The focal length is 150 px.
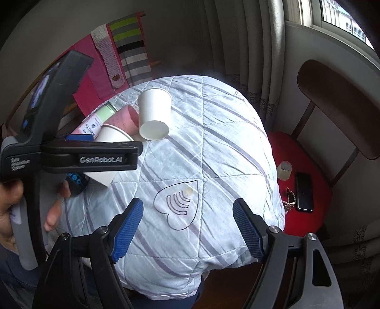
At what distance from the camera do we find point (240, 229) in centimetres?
9.6

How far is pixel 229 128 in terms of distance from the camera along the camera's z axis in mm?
241

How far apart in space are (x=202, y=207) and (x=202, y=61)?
52.38 inches

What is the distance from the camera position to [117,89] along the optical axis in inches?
36.90

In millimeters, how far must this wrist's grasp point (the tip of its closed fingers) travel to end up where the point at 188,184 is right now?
66

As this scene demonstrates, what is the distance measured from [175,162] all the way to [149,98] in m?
0.129

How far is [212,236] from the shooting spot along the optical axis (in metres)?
0.154

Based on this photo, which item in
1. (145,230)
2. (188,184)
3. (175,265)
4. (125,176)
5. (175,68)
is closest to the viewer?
(175,265)

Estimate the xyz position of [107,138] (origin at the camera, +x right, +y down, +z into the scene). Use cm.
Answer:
(-12.2, -3.6, 20.1)

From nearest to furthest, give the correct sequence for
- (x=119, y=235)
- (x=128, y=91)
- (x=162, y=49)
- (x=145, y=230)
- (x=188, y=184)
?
(x=119, y=235), (x=145, y=230), (x=188, y=184), (x=128, y=91), (x=162, y=49)

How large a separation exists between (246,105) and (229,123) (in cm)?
7.5

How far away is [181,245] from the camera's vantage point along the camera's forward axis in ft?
0.497

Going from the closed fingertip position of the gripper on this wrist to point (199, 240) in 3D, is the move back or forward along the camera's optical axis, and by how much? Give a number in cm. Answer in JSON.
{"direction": "forward", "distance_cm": 2.3}

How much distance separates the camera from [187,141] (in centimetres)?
24.1

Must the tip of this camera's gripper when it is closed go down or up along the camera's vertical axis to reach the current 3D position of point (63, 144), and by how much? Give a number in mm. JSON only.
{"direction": "up", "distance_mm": 48}

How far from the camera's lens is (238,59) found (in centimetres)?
73.5

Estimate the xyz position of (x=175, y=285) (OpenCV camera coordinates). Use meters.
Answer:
(-0.017, 0.170, 0.151)

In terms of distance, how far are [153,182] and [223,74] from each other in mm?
1104

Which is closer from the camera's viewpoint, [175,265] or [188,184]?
[175,265]

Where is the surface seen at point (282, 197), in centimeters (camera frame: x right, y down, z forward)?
(31.7, 11.6, 40.6)

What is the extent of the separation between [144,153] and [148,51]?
1.072 meters

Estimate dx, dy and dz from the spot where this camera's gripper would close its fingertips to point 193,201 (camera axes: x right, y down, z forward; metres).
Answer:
(0.006, 0.012, 0.051)

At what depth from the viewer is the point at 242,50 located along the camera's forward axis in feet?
1.948

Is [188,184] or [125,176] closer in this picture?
[188,184]

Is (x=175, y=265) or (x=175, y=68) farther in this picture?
(x=175, y=68)

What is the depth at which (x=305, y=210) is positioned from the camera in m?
0.347

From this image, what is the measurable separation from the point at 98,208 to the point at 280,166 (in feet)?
1.729
